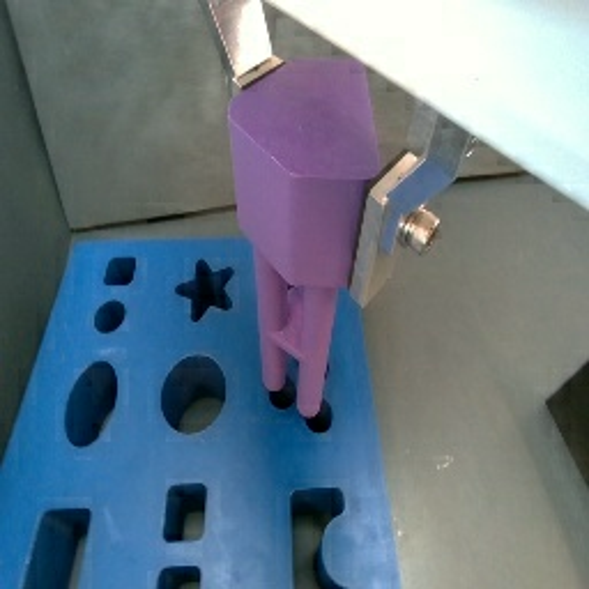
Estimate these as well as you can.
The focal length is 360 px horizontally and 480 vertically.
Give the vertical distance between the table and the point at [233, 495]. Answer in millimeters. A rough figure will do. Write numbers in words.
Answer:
forty-nine millimetres
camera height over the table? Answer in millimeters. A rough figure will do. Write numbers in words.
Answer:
two hundred seventy millimetres
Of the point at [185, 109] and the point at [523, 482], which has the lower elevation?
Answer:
the point at [523, 482]
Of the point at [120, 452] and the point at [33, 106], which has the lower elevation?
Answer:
the point at [120, 452]
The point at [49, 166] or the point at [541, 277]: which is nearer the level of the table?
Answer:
the point at [541, 277]
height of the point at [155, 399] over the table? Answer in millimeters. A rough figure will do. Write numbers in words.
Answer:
forty-nine millimetres
